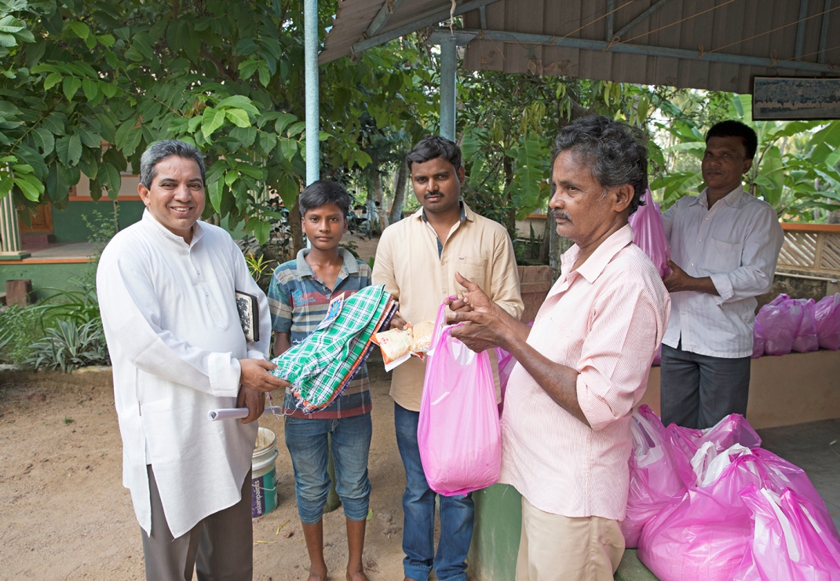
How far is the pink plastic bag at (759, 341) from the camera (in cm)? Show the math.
Edge pixels: (756, 319), (753, 358)
Real size ≈ 28.4 cm
Size in the image = √((756 − 753)² + (358 − 319)²) = 39 px
Focal length ≈ 570 px
Distance from the camera = focal length × real size ÷ size in the image = 570 × 28.4 ÷ 39 = 415.1 cm
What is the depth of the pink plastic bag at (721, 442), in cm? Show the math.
Edge pixels: (677, 467), (747, 422)
Real size ≈ 30.9 cm
Size in the image = √((747 − 677)² + (467 − 422)²) = 83 px
Distance from the camera = focal length × real size ÷ size in the image = 570 × 30.9 ÷ 83 = 212.2 cm
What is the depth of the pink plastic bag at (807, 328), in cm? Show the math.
Edge pixels: (802, 299), (806, 352)
Real size ≈ 39.7 cm
Size in the image = √((806 − 802)² + (352 − 299)²) = 53 px
Distance from the camera = focal length × real size ÷ size in the image = 570 × 39.7 ÷ 53 = 427.0 cm
